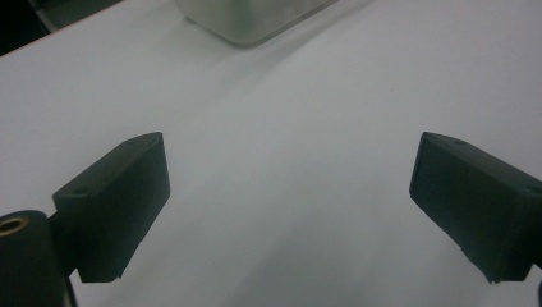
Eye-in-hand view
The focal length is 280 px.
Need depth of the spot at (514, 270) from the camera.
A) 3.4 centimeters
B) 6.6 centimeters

B

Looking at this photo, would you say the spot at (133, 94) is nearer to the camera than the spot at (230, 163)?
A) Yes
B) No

B

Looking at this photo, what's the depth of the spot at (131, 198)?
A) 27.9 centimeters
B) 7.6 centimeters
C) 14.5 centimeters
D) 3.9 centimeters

B

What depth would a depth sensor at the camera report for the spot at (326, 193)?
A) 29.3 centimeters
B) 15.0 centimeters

B

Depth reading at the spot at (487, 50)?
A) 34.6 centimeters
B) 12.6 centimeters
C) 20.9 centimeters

C

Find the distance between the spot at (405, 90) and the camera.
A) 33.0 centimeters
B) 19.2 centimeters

B

